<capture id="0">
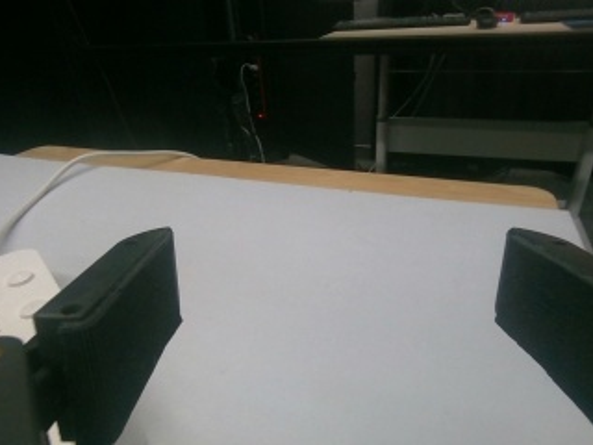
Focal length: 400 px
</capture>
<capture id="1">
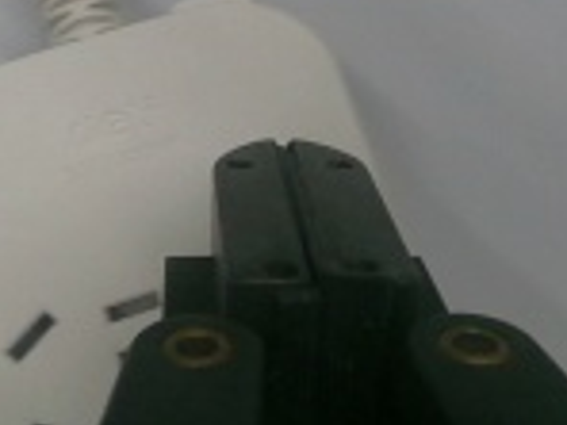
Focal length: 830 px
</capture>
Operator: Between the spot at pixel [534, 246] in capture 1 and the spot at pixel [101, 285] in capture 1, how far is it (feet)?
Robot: That's roughly 0.3 ft.
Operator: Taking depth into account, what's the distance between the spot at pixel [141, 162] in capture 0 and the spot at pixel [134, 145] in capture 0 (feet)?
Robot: Roughly 3.8 ft in a straight line.
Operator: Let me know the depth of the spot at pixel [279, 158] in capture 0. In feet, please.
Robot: Its depth is about 7.8 ft.
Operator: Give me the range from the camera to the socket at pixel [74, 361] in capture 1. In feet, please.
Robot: It's about 0.4 ft away.
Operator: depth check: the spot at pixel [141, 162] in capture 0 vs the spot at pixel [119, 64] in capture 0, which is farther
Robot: The spot at pixel [119, 64] in capture 0 sits farther back.
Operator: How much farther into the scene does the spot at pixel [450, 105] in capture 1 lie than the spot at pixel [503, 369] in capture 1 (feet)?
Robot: By about 0.3 ft.
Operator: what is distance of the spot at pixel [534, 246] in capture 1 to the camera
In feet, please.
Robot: It's roughly 0.5 ft from the lens.
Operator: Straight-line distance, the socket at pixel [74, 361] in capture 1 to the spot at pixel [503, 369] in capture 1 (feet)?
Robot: Around 0.2 ft.
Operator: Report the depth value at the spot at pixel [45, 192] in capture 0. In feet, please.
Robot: Maybe 1.6 ft.
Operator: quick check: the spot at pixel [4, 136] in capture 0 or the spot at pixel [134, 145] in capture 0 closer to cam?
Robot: The spot at pixel [4, 136] in capture 0 is closer.
